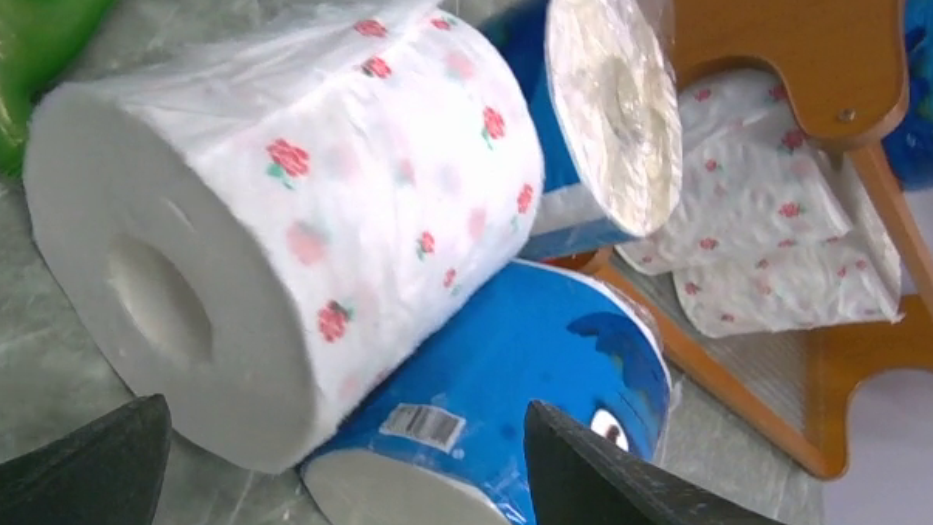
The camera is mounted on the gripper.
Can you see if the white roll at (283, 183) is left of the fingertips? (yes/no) yes
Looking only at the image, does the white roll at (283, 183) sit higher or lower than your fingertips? higher
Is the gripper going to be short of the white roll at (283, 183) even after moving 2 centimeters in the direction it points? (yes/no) yes
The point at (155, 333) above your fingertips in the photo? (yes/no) yes
